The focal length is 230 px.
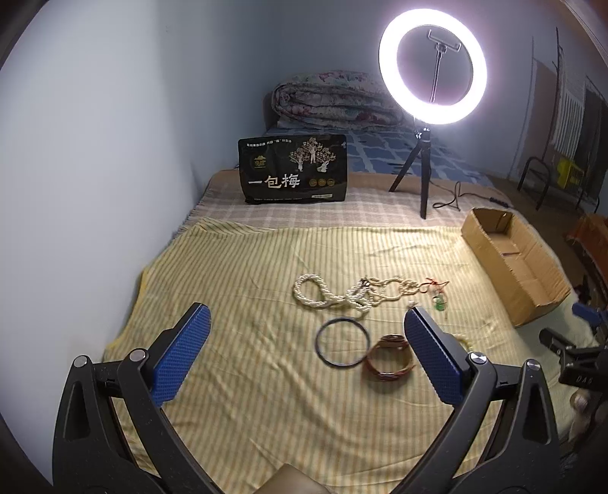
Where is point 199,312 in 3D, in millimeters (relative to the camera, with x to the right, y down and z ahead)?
(-48, 33, 94)

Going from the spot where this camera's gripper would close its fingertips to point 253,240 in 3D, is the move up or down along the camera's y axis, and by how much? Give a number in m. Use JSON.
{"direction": "up", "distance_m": 0.034}

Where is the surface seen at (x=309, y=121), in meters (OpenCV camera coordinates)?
(0.024, -0.607, 1.099)

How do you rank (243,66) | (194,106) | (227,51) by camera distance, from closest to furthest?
(194,106) → (227,51) → (243,66)

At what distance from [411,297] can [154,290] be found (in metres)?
0.395

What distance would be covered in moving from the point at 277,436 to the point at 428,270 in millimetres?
340

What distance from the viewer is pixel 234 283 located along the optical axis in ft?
1.086

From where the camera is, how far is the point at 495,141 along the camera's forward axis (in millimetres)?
1362

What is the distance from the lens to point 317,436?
0.590 feet

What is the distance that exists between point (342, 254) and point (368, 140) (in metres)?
0.839

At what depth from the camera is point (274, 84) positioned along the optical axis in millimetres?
1152

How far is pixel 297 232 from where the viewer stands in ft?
1.398

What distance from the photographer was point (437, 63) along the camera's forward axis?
12.17 inches

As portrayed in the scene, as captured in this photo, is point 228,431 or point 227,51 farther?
point 227,51

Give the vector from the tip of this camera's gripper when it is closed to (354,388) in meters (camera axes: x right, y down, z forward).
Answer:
(0.056, 0.135, 0.093)

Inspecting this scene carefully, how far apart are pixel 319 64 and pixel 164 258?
1.470m

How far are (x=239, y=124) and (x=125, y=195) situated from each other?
1.908 ft

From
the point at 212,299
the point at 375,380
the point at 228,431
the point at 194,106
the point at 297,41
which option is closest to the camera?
the point at 228,431

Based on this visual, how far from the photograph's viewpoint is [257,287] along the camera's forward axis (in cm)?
32.8

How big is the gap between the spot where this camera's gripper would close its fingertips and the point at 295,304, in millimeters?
189

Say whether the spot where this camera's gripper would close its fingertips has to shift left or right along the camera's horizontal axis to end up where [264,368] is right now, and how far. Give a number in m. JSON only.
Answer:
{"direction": "left", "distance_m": 0.047}

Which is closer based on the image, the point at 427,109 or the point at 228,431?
the point at 228,431

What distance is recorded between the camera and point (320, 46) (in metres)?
1.113

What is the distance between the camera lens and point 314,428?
7.36 inches

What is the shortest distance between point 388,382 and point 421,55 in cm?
55.1

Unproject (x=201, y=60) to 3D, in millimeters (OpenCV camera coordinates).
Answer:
(-261, -450, 418)

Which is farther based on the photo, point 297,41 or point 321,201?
point 297,41
